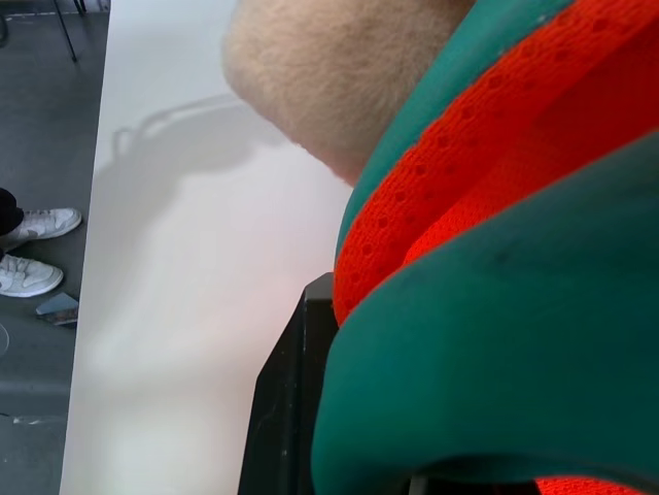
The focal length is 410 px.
point [467, 167] depth (from camera):
57mm
point [293, 410] z-depth:
61mm
point [342, 299] ↔ point [293, 410] distance:
18mm
point [547, 18] range from camera:
49mm
point [342, 299] camera range:
65mm
